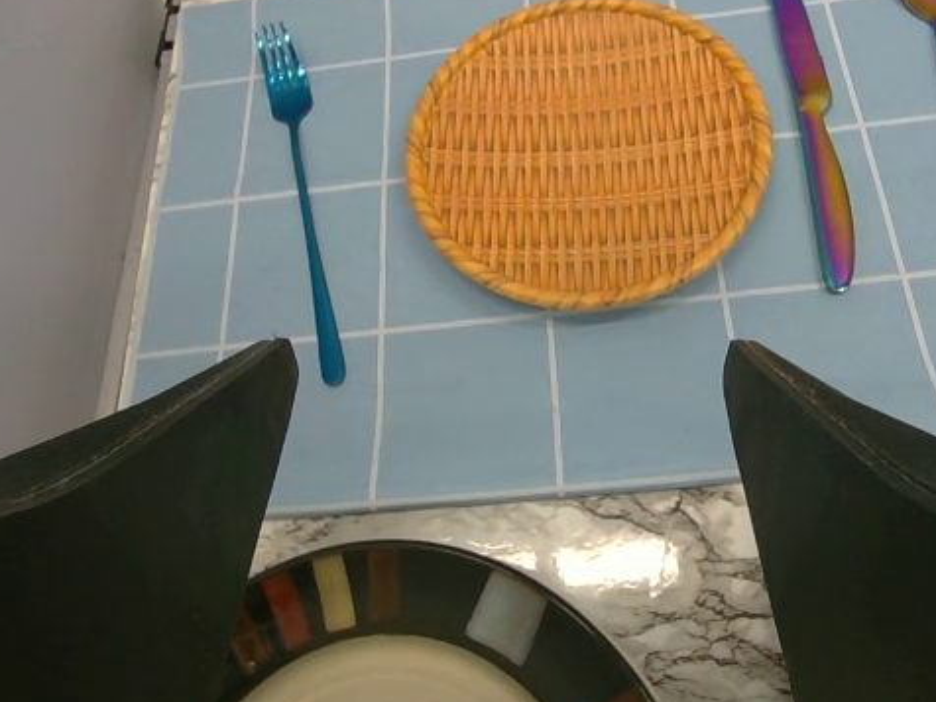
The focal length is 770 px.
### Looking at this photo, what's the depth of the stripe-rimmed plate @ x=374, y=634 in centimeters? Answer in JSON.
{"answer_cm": 28.4}

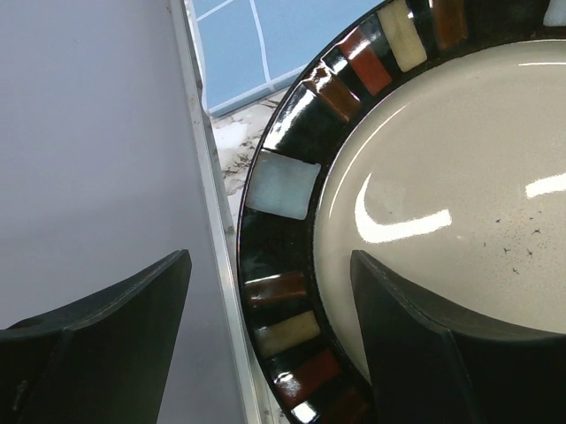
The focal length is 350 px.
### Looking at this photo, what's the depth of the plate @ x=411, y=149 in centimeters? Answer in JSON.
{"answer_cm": 14.7}

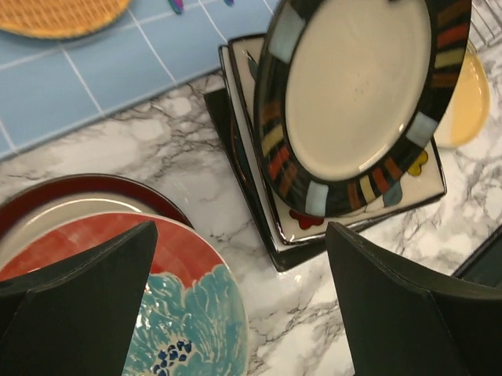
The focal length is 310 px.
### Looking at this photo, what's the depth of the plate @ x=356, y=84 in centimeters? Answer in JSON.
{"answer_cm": 25.0}

